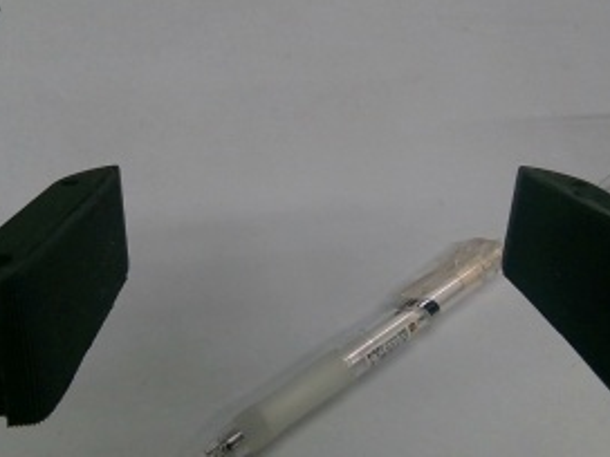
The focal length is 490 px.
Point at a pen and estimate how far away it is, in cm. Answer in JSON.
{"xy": [458, 272], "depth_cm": 19.0}
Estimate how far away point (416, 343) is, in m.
0.177
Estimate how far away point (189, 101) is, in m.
0.221
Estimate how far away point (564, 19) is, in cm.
33.0
